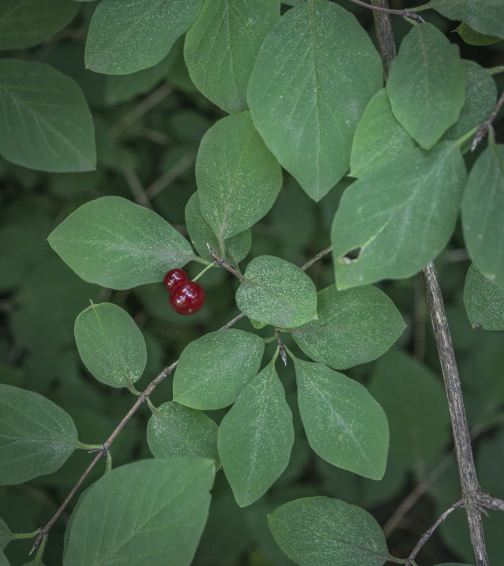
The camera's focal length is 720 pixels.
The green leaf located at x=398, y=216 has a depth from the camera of 146 mm.
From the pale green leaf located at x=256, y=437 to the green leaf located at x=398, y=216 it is 62 mm.
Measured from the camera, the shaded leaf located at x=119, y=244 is 171 mm away.
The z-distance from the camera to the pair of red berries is 177 mm.
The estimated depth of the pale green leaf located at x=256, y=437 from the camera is 170 mm.
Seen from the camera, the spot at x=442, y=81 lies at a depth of 153 mm.
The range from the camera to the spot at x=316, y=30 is 162 mm.
